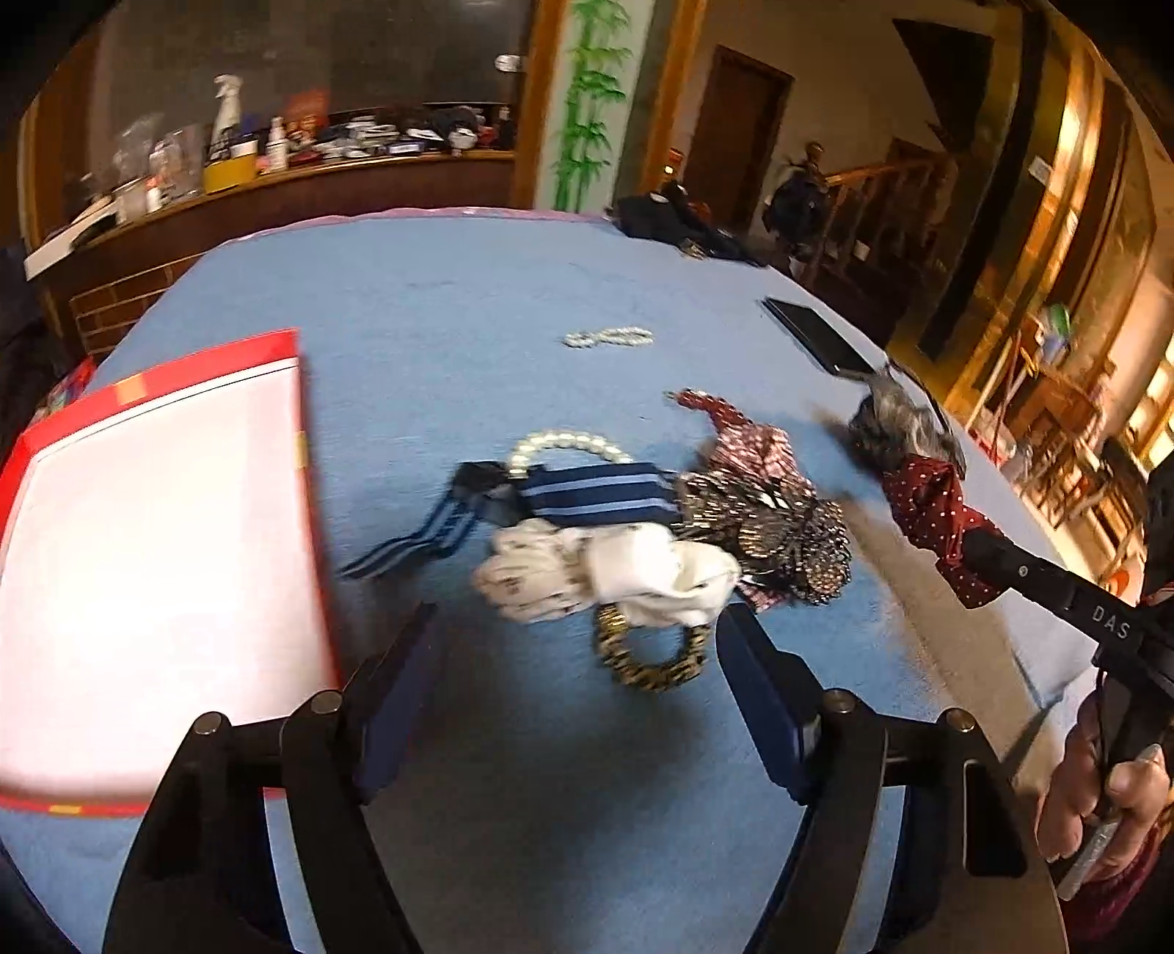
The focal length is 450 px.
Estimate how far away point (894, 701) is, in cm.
16.5
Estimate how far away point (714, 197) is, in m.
3.890
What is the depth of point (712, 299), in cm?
46.1
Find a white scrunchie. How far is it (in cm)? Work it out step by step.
Position in the image: (536, 577)
Edge pixels: (528, 520), (536, 621)
Size in pixels = √((536 - 528)² + (621 - 520)²) = 101 px
True size ≈ 3.9 cm
Distance from the camera = focal length × true size / size in pixels = 450 × 3.9 / 101 = 17.4 cm
